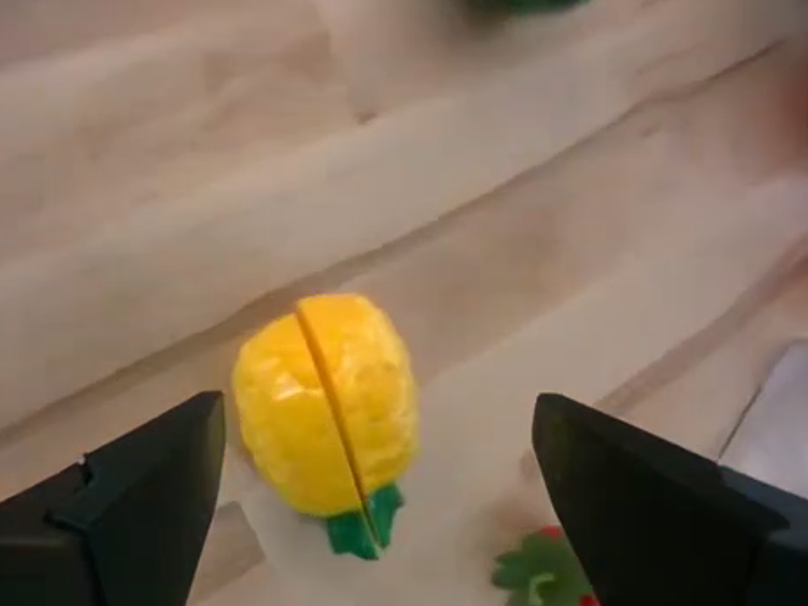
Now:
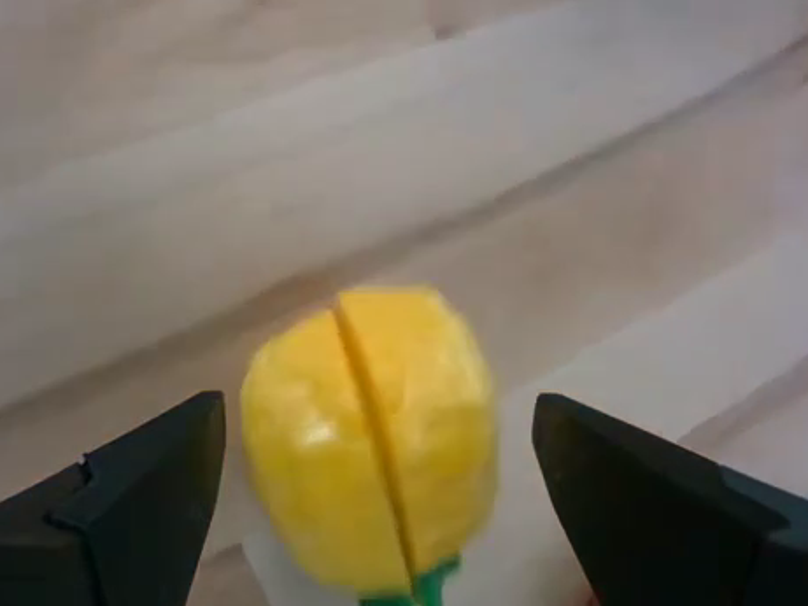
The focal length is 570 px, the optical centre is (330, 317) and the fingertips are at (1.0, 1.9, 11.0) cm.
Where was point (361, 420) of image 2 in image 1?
[316, 379]
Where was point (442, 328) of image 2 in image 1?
[368, 317]
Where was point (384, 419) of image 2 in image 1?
[330, 377]
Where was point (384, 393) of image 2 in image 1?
[330, 360]
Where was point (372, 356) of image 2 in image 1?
[321, 337]
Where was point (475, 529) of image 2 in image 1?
[402, 455]
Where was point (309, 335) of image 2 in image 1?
[278, 328]
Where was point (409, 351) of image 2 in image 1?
[345, 332]
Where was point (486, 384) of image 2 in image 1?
[401, 351]
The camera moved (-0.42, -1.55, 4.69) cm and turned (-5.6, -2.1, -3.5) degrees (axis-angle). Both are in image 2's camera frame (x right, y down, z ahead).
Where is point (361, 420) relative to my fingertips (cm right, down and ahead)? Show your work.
Match in image 1: (316, 379)
Lens distortion: small
Corrected for the turn = (316, 379) rotated by (5.6, 2.1, 3.5) degrees = (335, 323)
Shift in y = 323 - 420 = -97 px
Pixels from centre = 323 - 317 = 6 px
Depth = (focal length · move down - pixels from centre · move ahead) / shift = (570 · (-1.55) - 6 · 4.69) / (-97) = (-883.5 - 28.14) / (-97) = -911.64 / (-97) = 9.4 cm
Right of the camera = (x - centre x) · depth / focal length = (361 - 330) · 9.4 / 570 = 0.5 cm
Down from the camera = (y - centre y) · depth / focal length = (420 - 317) · 9.4 / 570 = 1.7 cm
Offset = (right, down, depth) - fingertips = (0.5, 1.7, 9.4) - (1.0, 1.9, 11.0) = (-0.5, -0.2, -1.6) cm
Is that point where the fingertips would close? yes
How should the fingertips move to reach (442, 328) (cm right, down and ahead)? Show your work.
Match in image 1: (368, 317)
Lens distortion: small
Corrected for the turn = (368, 317) rotated by (5.6, 2.1, 3.5) degrees = (391, 264)
Shift in y = 264 - 328 = -64 px
Pixels from centre = 264 - 317 = -53 px
Depth = (focal length · move down - pixels from centre · move ahead) / shift = (570 · (-1.55) - (-53) · 4.69) / (-64) = (-883.5 - (-248.57)) / (-64) = -634.93 / (-64) = 9.9 cm
Right of the camera = (x - centre x) · depth / focal length = (442 - 330) · 9.9 / 570 = 1.9 cm
Down from the camera = (y - centre y) · depth / focal length = (328 - 317) · 9.9 / 570 = 0.2 cm
Offset = (right, down, depth) - fingertips = (1.9, 0.2, 9.9) - (1.0, 1.9, 11.0) = (0.9, -1.7, -1.1) cm
Is that point where the fingertips would close? no
